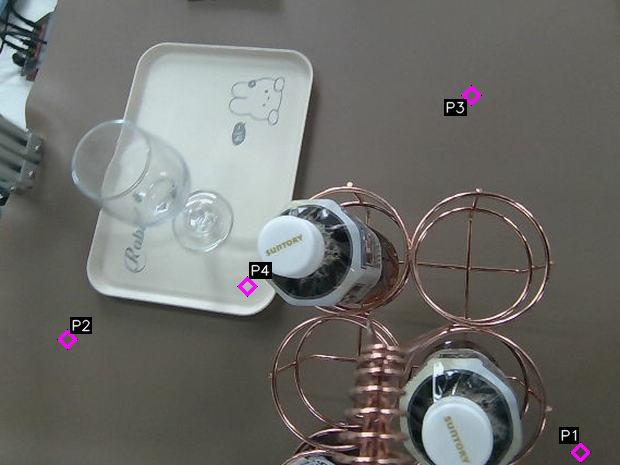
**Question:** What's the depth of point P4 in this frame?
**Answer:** 552 mm

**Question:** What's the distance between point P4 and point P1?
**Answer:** 362 mm

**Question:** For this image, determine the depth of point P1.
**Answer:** 470 mm

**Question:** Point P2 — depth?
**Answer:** 573 mm

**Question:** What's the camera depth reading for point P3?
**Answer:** 559 mm

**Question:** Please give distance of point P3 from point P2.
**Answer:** 526 mm

